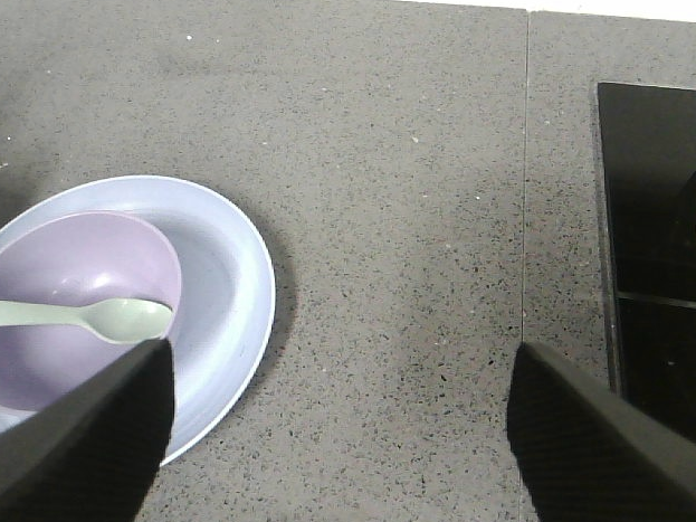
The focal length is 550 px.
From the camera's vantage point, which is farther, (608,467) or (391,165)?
(391,165)

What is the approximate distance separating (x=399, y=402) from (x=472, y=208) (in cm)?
16.7

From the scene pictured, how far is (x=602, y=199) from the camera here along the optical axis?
0.434 m

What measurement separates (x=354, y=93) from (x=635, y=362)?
1.057 ft

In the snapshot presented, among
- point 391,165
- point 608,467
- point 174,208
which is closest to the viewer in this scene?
point 608,467

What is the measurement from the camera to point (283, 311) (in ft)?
1.295

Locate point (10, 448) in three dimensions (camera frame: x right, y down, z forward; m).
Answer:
(-0.045, 0.025, 0.075)

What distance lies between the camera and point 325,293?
15.76 inches

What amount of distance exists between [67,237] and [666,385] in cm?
40.7

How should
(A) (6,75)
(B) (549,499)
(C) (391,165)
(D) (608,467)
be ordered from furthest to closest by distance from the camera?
(A) (6,75), (C) (391,165), (B) (549,499), (D) (608,467)

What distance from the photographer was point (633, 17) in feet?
1.806

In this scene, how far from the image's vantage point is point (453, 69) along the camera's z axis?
0.521 m

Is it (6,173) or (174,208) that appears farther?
(6,173)

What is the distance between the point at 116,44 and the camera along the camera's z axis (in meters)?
0.571

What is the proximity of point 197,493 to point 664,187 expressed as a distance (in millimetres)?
401

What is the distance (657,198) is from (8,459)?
1.507ft

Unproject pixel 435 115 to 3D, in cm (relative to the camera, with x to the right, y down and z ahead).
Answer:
(7.8, -13.0, 49.0)

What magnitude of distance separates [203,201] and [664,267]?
338 mm

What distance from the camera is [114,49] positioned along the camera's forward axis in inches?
22.26

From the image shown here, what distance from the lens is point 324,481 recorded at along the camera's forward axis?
33.3 cm

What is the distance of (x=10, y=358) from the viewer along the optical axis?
1.157 ft

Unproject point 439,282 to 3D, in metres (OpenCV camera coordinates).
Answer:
(0.067, 0.016, 0.401)
